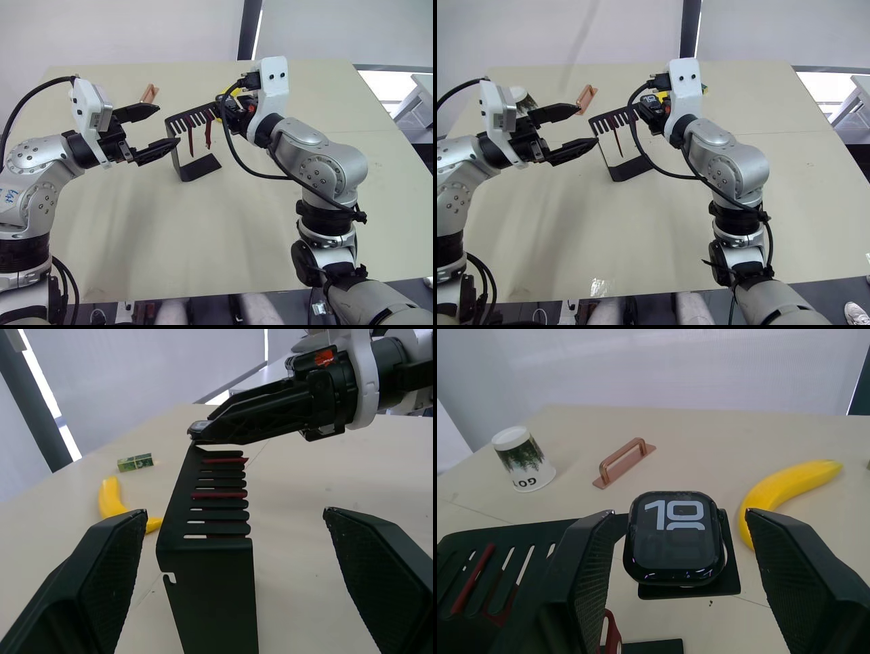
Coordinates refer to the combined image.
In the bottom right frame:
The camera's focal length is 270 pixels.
[request] How wide do my fingers need to spread to hold the paper cup at (523, 458)?
[reply] Maybe 64 mm.
[request] How far is the paper cup at (523, 458) from where the picture was taken?
[reply] Approximately 435 mm.
[request] Please, the length of the paper cup at (523, 458)?
[reply] I'd guess 113 mm.
